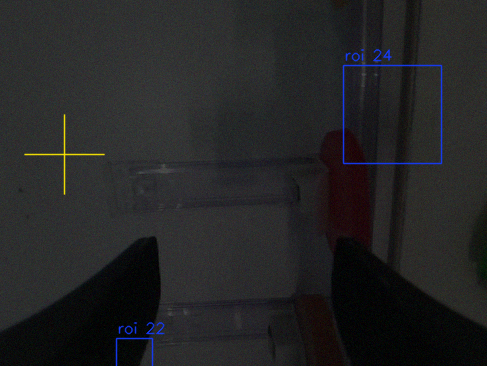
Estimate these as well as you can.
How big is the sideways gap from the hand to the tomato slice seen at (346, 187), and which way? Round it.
5 cm to the right
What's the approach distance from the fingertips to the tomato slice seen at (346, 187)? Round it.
7 cm
